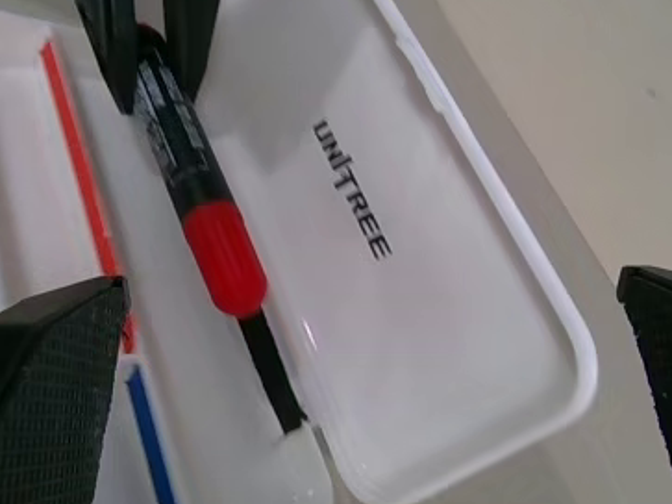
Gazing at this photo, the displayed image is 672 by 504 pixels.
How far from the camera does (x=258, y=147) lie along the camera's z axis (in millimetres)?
273

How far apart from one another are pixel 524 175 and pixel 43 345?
1.023ft

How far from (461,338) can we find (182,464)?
9.0 centimetres

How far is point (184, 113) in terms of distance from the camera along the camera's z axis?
0.24 metres

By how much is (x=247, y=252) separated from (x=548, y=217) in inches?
6.65

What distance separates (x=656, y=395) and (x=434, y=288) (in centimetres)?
12.6

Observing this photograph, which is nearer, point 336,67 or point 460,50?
point 336,67

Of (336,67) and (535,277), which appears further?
(336,67)

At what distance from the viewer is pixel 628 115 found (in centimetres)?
41.8

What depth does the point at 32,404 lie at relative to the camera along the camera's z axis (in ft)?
0.23

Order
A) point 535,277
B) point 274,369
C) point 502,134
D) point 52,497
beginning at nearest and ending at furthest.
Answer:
point 52,497 < point 535,277 < point 274,369 < point 502,134

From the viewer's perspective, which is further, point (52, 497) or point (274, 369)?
point (274, 369)

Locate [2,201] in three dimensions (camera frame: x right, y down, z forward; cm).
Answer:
(-11.3, -1.7, 24.4)

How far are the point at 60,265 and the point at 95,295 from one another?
0.516 feet

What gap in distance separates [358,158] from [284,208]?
38mm

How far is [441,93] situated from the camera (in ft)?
0.70

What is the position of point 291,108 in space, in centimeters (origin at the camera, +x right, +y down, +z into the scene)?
(-1.6, -5.2, 26.2)

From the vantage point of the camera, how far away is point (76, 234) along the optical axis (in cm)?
24.4

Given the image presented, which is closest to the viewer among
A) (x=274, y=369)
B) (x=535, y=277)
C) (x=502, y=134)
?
(x=535, y=277)

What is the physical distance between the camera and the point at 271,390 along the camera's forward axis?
235 mm

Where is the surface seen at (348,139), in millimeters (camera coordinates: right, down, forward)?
(4, -37, 242)

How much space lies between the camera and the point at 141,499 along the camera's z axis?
206 millimetres

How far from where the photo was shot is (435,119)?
215 mm
